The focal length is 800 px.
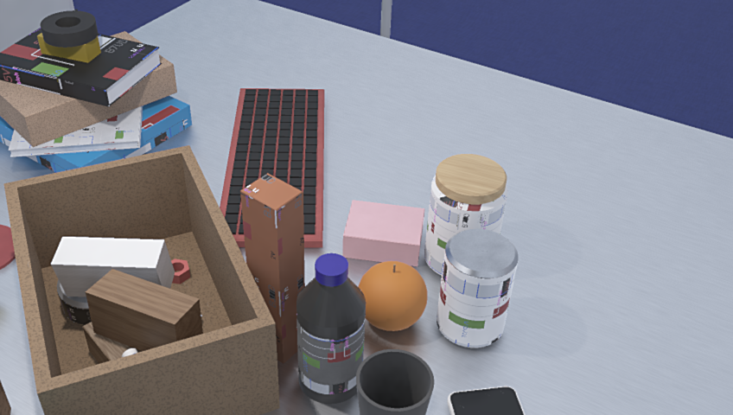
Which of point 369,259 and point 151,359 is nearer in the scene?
point 151,359

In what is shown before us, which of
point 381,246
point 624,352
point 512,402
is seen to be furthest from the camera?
point 381,246

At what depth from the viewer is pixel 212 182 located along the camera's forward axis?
105.8cm

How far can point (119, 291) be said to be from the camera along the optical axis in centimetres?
76.0

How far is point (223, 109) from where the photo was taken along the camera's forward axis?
1.20m

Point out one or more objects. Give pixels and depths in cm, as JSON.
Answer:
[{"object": "box", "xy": [276, 252], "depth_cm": 72.6}, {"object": "block", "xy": [142, 311], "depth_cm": 73.8}]

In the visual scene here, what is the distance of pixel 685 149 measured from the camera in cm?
116.0

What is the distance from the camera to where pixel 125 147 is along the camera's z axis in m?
1.05

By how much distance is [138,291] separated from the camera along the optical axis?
761 millimetres

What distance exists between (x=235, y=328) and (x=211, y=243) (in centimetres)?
17.9

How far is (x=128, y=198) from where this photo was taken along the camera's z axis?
0.91 meters

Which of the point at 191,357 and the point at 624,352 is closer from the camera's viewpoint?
the point at 191,357

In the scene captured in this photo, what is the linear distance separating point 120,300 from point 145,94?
1.445ft

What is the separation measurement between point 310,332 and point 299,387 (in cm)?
9.9

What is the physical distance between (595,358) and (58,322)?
57.3 cm

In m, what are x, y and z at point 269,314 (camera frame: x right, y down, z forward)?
(-0.087, 0.095, 0.711)

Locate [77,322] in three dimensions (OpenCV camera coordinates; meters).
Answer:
(-0.306, 0.121, 0.843)

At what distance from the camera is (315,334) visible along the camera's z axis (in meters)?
0.72
